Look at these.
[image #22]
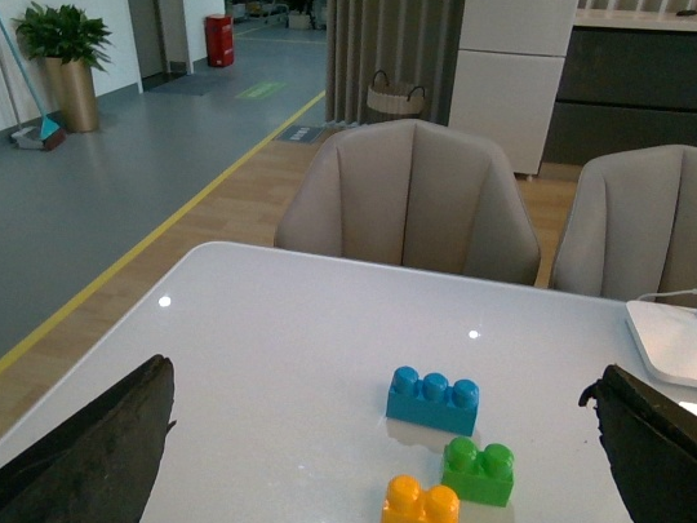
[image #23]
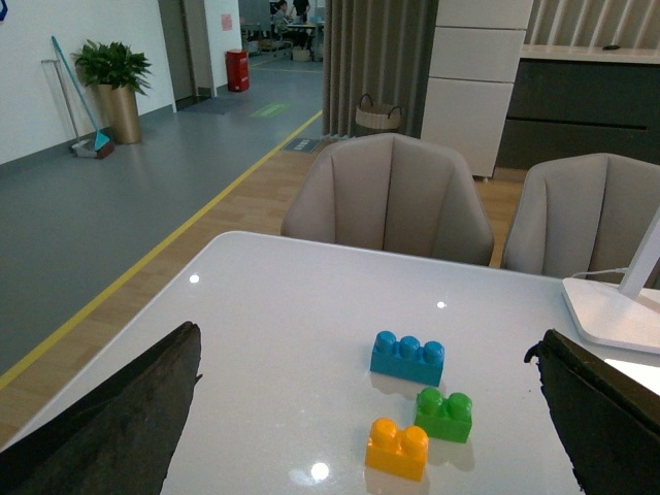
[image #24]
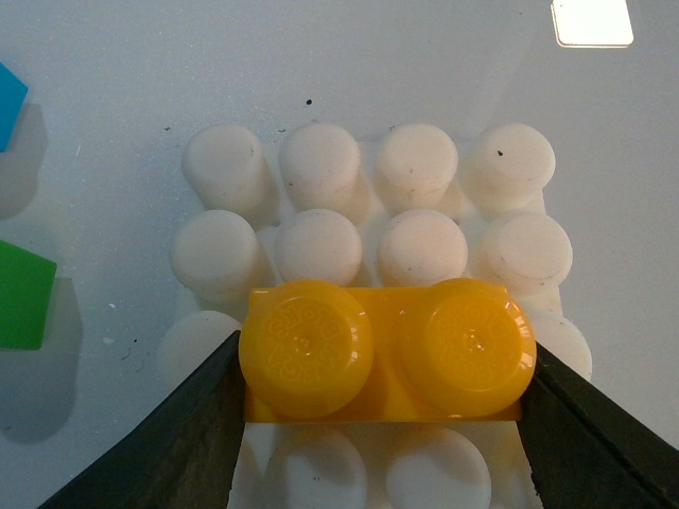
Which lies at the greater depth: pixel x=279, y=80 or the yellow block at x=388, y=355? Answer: pixel x=279, y=80
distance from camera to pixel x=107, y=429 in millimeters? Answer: Roughly 132 millimeters.
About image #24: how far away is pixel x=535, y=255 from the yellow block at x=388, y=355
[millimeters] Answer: Close to 59 millimeters.
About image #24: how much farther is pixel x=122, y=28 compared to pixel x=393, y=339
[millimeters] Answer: Just about 83 millimeters.
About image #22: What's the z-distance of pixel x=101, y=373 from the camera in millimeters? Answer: It's roughly 625 millimeters from the lens.
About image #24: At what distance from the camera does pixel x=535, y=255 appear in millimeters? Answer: 119 millimeters, roughly.
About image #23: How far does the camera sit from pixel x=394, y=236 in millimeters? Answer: It's about 950 millimeters away.
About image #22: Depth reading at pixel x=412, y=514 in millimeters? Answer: Approximately 426 millimeters.
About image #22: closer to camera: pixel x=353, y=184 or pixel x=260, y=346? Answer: pixel x=260, y=346
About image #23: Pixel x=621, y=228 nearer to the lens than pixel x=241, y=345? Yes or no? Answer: No.
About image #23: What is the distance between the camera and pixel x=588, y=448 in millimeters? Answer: 80 millimeters.
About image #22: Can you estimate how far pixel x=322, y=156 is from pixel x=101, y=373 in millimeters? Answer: Roughly 515 millimeters in a straight line.
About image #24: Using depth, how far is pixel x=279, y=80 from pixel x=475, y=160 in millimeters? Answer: Best guess: 83 millimeters.
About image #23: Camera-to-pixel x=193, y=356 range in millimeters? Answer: 95 millimeters.
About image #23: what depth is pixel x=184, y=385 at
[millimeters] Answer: The camera is 90 millimeters from pixel x=184, y=385.
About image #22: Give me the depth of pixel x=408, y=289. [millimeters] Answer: About 829 millimeters from the camera.
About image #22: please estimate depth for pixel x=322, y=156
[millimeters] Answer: It's about 928 millimeters away.
